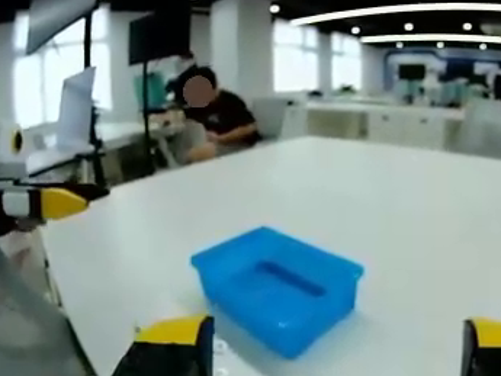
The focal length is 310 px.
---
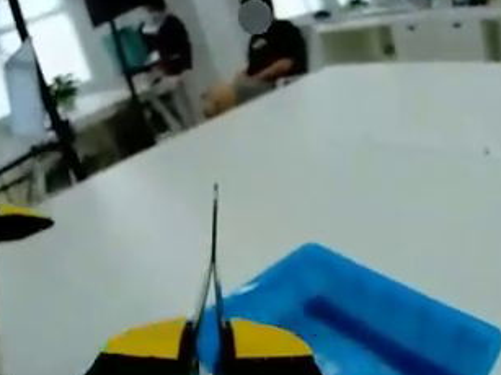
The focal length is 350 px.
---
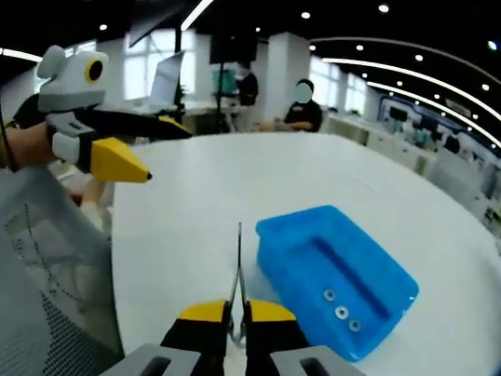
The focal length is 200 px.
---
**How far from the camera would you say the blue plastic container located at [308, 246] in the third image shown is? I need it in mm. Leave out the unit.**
255

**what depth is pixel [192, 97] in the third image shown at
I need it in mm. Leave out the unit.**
3467

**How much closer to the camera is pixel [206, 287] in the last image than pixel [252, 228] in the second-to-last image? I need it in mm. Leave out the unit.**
216

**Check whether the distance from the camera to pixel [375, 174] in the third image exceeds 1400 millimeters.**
No

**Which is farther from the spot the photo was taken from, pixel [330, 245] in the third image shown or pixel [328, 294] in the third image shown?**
pixel [330, 245] in the third image shown

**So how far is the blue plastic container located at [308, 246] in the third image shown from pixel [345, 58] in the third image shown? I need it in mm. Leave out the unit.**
5482

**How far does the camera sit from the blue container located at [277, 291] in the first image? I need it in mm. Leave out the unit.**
363

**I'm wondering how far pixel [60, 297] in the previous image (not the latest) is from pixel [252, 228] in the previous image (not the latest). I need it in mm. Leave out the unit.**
241

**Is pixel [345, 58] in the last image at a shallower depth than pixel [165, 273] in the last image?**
No

